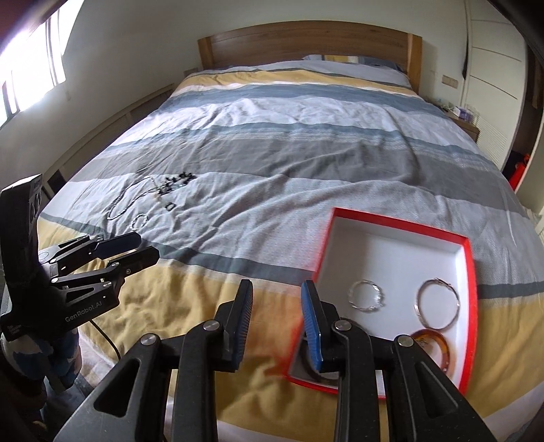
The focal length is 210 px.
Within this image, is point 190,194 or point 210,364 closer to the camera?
point 210,364

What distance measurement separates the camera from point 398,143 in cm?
41.2

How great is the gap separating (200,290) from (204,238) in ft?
0.278

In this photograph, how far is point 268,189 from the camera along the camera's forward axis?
34.9cm

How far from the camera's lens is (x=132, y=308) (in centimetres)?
22.0

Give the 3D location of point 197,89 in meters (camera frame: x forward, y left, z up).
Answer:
(1.069, 0.525, 0.933)

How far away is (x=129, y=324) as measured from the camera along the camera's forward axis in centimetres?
20.1

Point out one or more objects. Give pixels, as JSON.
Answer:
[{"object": "window", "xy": [31, 68]}, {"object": "small dark ring", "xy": [170, 206]}, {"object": "silver bracelet", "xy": [140, 220]}, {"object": "silver chain necklace", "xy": [118, 206]}]

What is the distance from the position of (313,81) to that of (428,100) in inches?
43.46

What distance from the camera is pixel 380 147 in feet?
1.338

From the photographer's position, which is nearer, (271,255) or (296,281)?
(296,281)

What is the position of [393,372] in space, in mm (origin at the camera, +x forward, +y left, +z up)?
(55, -42, -51)

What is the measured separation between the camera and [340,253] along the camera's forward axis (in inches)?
10.10

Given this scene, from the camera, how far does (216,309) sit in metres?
0.223

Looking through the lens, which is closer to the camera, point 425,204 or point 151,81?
point 425,204

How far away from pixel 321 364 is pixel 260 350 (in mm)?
149

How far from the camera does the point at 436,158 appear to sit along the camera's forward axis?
1.245ft

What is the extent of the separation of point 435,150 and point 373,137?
0.185m
